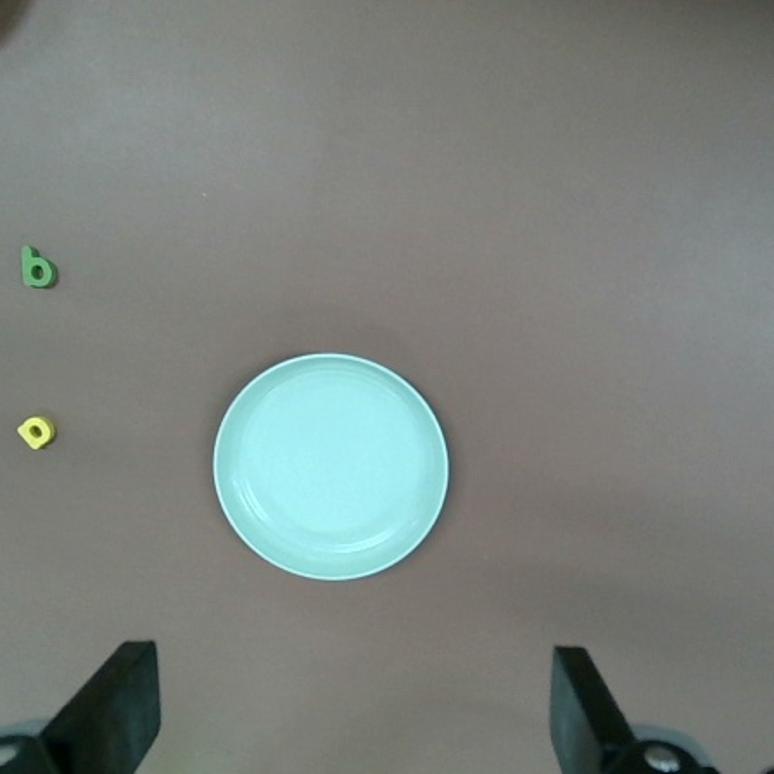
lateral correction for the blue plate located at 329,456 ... left
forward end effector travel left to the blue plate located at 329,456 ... 42.0 centimeters
